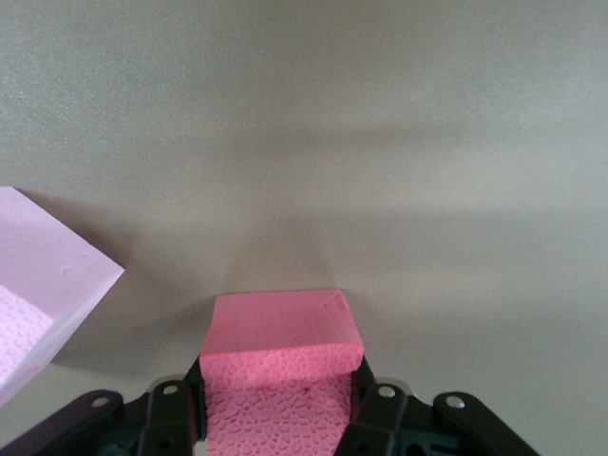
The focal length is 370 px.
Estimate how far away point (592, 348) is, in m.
0.20
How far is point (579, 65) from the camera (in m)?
0.18
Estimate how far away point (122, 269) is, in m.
0.17
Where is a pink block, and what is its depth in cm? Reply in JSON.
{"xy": [281, 353], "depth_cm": 12.5}
